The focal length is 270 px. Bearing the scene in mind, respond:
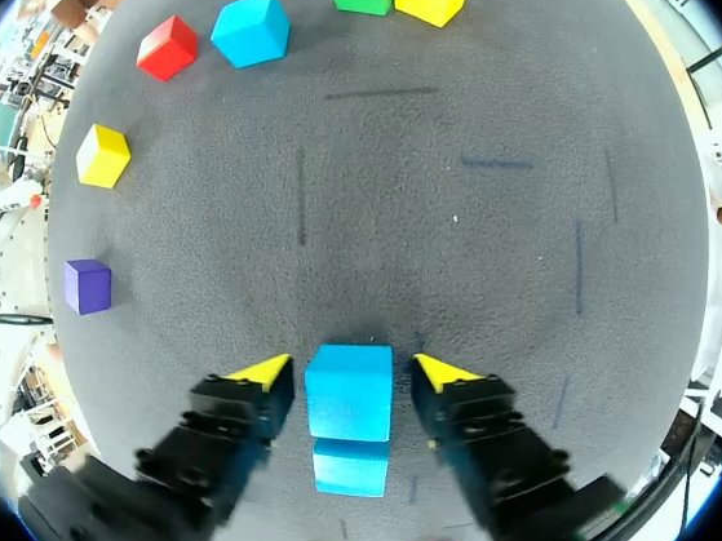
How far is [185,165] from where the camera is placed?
11.7 cm

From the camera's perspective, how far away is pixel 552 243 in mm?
102

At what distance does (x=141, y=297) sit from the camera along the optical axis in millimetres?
127

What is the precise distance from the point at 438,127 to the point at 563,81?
0.090 meters

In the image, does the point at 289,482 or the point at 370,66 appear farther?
the point at 289,482

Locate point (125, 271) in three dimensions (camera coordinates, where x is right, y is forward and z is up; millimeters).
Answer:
(-151, 127, -3)

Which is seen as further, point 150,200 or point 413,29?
point 150,200

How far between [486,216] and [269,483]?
199 mm

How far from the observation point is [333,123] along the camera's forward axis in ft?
0.353

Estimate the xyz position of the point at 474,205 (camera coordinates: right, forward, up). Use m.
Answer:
(0.047, 0.105, 0.027)

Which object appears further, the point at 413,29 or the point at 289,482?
the point at 289,482

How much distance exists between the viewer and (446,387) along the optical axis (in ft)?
0.245

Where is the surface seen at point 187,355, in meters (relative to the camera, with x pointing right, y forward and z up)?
(-0.097, 0.126, -0.049)

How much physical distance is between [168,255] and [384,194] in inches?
4.62

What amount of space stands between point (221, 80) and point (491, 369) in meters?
0.206

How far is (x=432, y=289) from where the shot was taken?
0.110m

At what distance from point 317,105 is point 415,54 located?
0.182 feet

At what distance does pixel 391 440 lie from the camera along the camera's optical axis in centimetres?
11.8

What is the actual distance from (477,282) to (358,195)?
6.1 centimetres

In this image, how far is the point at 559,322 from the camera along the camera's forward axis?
4.12 inches

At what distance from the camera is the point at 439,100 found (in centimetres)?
10.2
